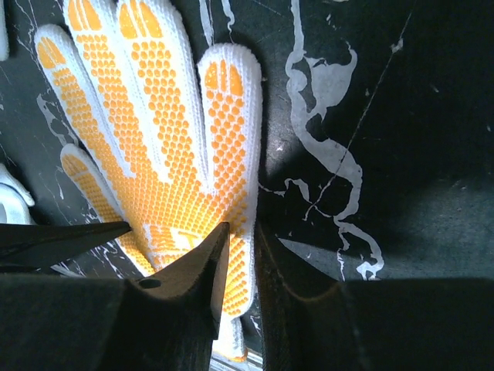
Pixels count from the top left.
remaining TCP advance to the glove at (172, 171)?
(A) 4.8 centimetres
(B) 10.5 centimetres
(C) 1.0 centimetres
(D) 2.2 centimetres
D

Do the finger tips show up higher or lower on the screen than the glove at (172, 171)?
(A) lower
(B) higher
A

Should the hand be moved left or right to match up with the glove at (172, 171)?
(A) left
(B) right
A

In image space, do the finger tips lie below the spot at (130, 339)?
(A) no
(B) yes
A

